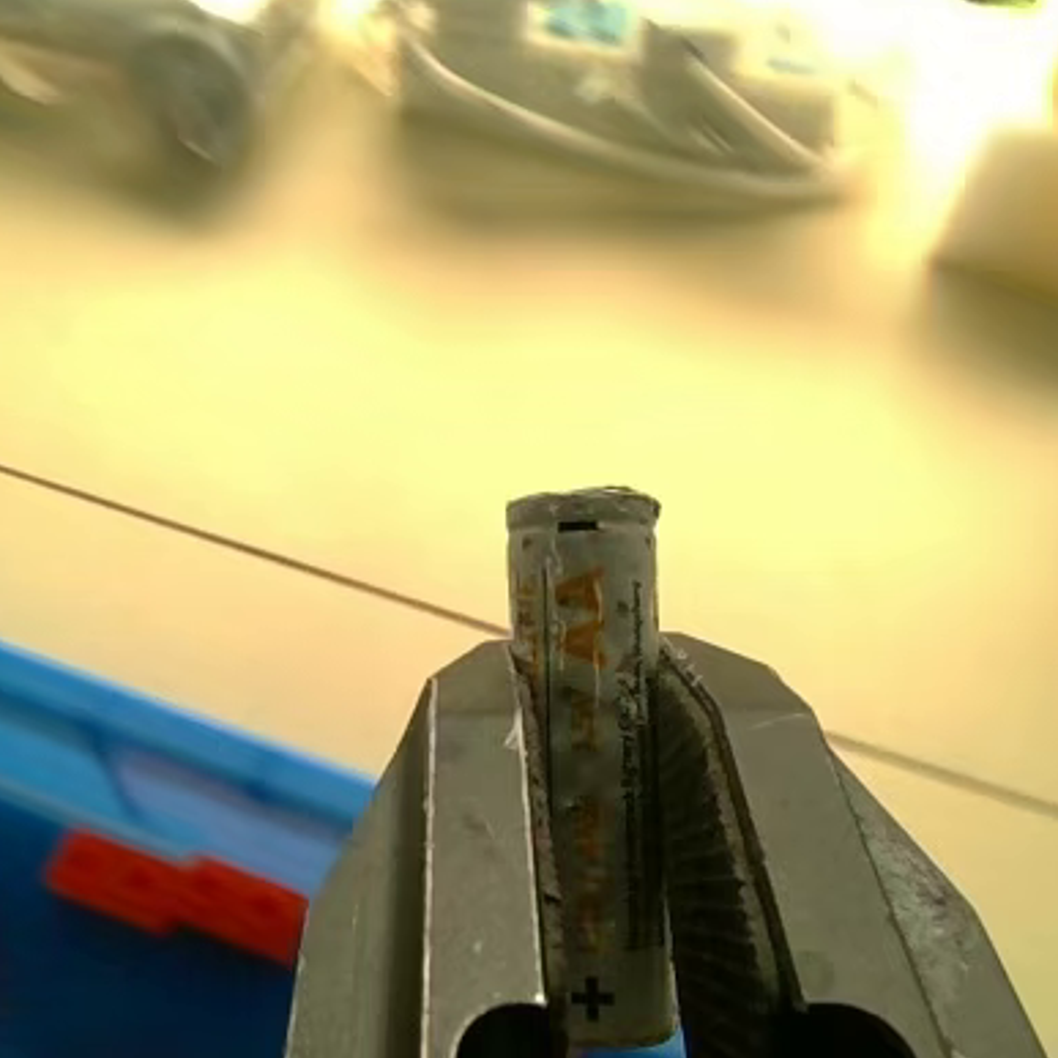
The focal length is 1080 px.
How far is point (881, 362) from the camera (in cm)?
34.4
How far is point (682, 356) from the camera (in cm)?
34.2
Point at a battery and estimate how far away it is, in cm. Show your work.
Position in the image: (586, 744)
Edges: (581, 491), (600, 1046)
Apparent size = sqrt((600 - 581)^2 + (1046 - 491)^2) = 555 px
True size: about 4.7 cm
Distance from the camera = focal length * true size / apparent size = 1080 * 4.7 / 555 = 9.1 cm
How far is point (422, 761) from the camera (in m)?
0.077
